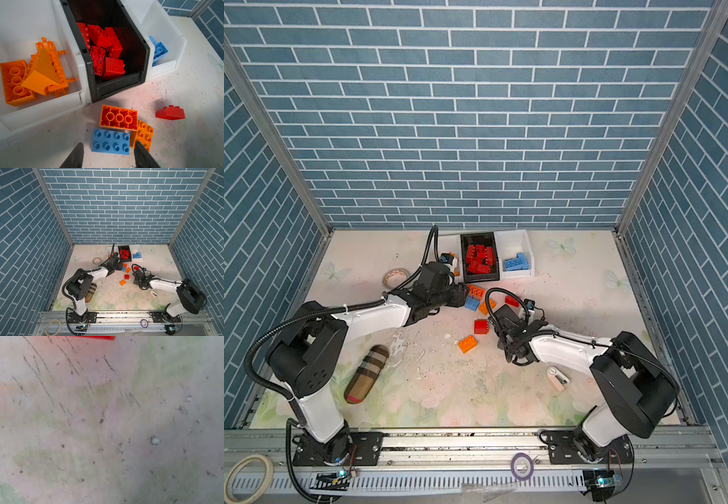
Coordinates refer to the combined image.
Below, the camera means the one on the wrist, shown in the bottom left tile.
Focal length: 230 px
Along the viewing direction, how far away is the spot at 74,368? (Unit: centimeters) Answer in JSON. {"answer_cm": 13.5}
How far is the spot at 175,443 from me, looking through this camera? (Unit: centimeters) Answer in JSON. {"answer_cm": 11.1}
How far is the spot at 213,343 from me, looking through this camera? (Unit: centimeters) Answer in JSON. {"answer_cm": 11.8}
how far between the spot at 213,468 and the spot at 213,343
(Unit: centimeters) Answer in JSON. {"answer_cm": 5.8}
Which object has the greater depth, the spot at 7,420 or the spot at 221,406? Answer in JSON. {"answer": "spot at 7,420"}
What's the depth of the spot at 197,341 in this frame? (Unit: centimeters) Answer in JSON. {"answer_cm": 12.0}
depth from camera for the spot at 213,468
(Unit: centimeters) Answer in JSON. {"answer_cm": 10.3}
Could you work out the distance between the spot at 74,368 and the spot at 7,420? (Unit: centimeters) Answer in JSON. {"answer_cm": 4.5}
